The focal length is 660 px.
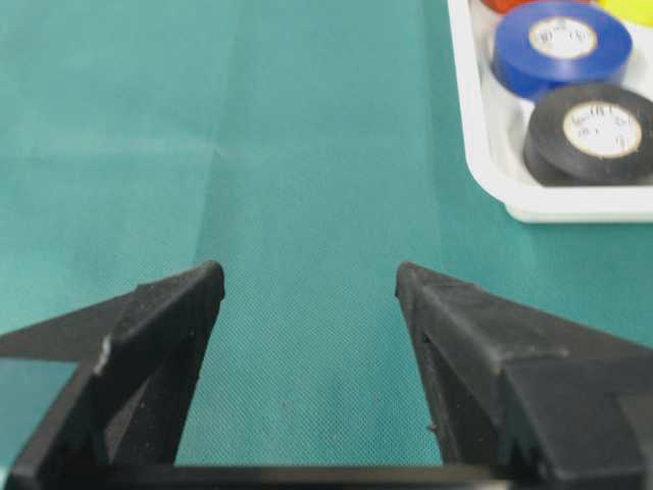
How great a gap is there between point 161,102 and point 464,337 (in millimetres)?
323

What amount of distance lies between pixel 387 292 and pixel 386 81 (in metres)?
0.149

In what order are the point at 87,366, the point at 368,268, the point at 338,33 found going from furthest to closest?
the point at 338,33, the point at 368,268, the point at 87,366

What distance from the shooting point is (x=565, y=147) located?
0.321 metres

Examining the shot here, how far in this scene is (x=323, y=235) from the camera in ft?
1.054

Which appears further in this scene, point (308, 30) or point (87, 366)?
point (308, 30)

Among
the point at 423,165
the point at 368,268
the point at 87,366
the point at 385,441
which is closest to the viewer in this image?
the point at 87,366

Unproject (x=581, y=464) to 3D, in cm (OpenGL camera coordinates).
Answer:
(3.1, -2.5, -7.9)

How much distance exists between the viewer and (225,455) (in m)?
0.257

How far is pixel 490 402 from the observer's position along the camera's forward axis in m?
0.098

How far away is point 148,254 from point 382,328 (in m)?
0.119

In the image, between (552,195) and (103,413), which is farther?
(552,195)

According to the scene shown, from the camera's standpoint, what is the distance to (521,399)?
85 millimetres

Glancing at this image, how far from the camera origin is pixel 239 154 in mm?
359

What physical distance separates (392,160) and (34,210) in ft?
0.617

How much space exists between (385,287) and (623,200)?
107mm

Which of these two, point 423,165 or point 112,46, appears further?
point 112,46

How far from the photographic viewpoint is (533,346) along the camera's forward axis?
0.309 feet

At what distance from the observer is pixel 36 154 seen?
14.58 inches

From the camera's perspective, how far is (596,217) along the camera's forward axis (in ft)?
1.000

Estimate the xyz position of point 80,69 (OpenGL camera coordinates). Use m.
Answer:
(-0.151, 0.117, -0.416)

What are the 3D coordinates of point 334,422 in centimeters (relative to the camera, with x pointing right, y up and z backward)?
(0.5, -6.6, -26.3)

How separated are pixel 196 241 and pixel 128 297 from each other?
20.7 cm
